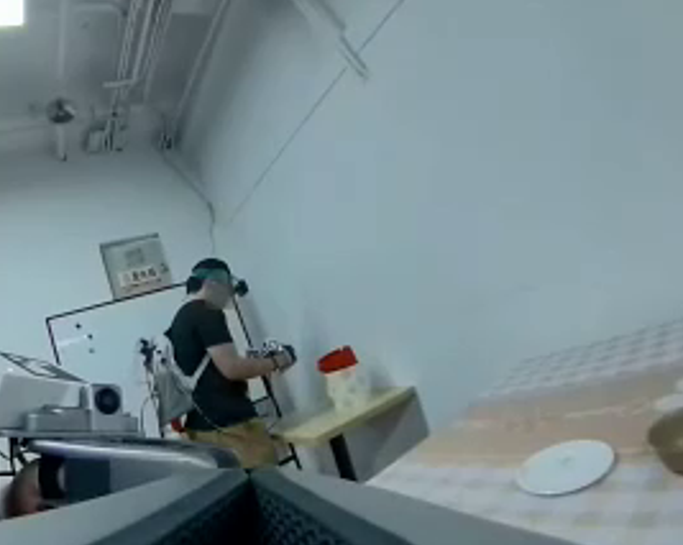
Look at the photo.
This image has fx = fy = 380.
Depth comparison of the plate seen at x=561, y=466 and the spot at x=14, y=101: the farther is the spot at x=14, y=101.
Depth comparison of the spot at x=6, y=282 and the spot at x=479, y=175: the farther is the spot at x=6, y=282.
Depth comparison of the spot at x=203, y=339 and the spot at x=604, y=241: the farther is the spot at x=203, y=339.
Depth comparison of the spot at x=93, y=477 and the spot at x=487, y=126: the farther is the spot at x=487, y=126.
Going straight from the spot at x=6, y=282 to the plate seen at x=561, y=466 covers 3.0 m.
